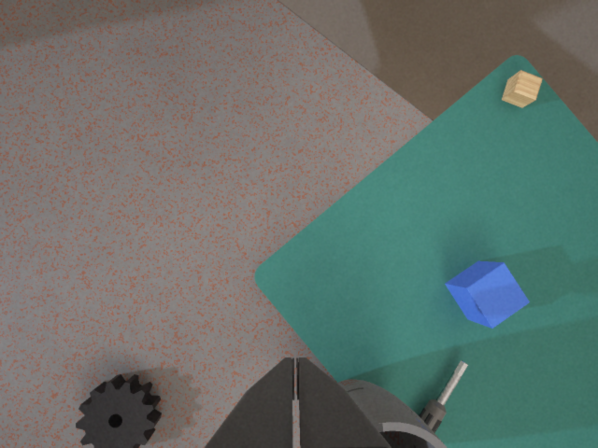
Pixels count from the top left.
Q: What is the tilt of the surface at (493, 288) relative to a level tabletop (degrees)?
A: 0
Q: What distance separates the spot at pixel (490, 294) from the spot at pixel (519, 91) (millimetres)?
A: 158
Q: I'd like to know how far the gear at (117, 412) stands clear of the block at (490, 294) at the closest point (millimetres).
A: 230
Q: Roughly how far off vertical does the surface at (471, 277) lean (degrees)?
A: 0
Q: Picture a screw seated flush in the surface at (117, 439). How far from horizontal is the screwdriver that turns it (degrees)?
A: 90
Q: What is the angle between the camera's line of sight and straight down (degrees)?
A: 5
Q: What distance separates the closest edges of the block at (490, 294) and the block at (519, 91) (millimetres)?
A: 131
